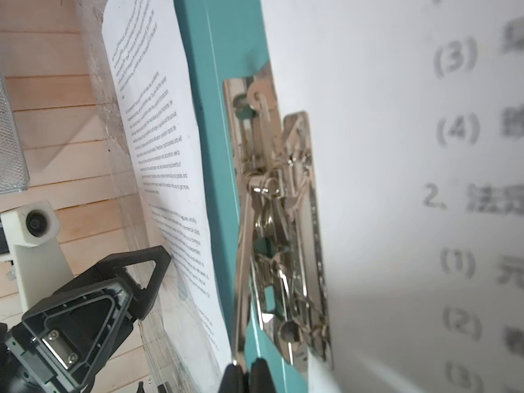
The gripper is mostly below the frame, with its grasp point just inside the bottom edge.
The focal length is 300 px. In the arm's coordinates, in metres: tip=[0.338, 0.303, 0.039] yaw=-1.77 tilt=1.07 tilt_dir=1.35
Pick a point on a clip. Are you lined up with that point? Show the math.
Clip: at (277, 221)
Going straight down, the gripper lands at: (285, 352)
Error right in the picture ≈ -0.009 m
Error up in the picture ≈ 0.043 m
Picture right, in the arm's axes = (cos(yaw), sin(yaw)) = (cos(-1.77), sin(-1.77)) = (-0.198, -0.980)
Picture up, in the arm's axes = (-sin(yaw), cos(yaw)) = (0.980, -0.198)
Move = error right · picture right + error up · picture up = -0.009 · (-0.198, -0.980) + 0.043 · (0.980, -0.198) = (0.044, 0.000) m
Goal = tip + move = (0.338, 0.303) + (0.044, 0.000) = (0.382, 0.303) m
Length of the move = √(0.044² + 0.000²) = 0.044 m
Lined up (within 0.02 m)? 0.044 ≥ 0.02, so no
